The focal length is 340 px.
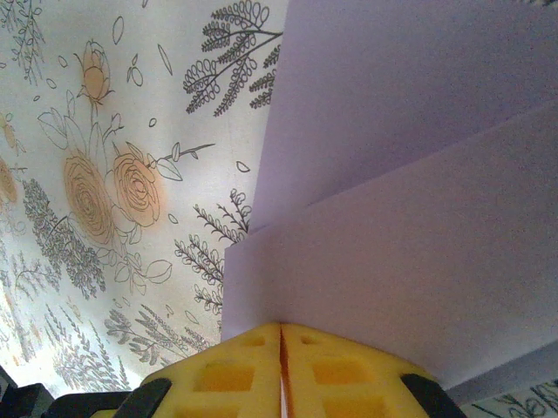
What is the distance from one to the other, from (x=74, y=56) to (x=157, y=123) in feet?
0.155

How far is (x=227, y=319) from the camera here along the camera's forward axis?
0.104 meters

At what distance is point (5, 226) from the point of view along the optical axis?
9.38 inches

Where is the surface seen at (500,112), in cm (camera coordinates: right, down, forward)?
(3.3, -1.5, 5.1)

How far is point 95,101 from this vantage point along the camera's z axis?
0.378 ft

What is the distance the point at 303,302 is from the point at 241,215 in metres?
0.027

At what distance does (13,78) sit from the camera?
151 mm

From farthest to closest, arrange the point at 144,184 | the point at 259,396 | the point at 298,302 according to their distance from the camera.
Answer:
1. the point at 144,184
2. the point at 298,302
3. the point at 259,396

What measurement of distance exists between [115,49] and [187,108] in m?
0.034

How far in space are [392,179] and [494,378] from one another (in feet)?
0.134

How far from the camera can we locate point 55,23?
0.116 metres

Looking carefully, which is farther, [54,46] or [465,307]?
[54,46]

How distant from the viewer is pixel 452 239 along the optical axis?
60mm

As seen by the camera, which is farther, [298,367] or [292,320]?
[292,320]

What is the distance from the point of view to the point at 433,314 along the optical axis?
0.065 metres

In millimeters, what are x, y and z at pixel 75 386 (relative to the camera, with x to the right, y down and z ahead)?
(-157, 135, 255)

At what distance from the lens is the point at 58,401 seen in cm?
10.7

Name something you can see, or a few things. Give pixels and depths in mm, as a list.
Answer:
- floral table (52, 287): 213 mm
